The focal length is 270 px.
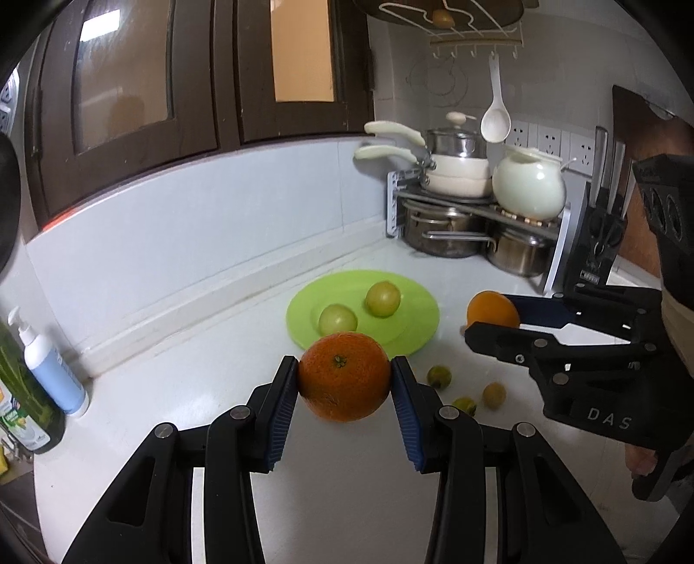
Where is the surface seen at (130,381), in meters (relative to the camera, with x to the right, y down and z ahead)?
(-0.317, 0.129, 0.286)

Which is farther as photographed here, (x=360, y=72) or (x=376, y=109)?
(x=376, y=109)

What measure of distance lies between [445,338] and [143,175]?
52.3cm

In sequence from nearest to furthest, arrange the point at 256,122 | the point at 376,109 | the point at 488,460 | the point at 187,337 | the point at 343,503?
the point at 488,460 → the point at 343,503 → the point at 187,337 → the point at 256,122 → the point at 376,109

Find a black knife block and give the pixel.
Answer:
(594, 247)

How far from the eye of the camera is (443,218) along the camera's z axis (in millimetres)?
491

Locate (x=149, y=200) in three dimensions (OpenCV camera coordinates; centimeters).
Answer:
(-27.7, -13.5, 28.9)

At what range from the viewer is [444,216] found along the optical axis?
0.49 m

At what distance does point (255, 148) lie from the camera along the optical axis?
1.277 feet

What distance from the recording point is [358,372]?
9.9 centimetres

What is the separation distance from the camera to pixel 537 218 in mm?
370

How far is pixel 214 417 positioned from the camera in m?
0.25

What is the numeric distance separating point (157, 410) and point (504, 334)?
36.7cm

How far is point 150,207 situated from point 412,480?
458 millimetres

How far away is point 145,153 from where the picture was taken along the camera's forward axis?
0.967 feet

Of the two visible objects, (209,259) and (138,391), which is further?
(209,259)

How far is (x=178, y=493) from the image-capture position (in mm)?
46

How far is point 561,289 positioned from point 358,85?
65.3 cm

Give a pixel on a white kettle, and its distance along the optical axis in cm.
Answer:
(529,186), 34.2 cm

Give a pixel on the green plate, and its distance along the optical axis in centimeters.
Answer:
[417, 320], 36.5 centimeters
